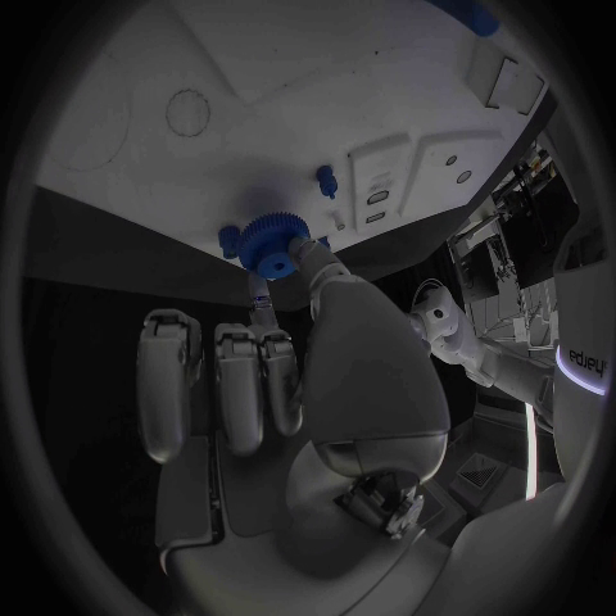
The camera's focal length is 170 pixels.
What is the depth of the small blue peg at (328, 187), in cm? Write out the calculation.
Real span ≈ 2.3 cm
Edges: (322, 166), (332, 199)
Apparent span = √((332 - 322)² + (199 - 166)²) = 34 px
Distance from the camera = focal length · real span / apparent span = 170 · 2.3 / 34 = 11.5 cm
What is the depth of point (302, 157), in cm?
10.4
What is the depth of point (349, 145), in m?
0.10
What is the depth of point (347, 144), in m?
0.10
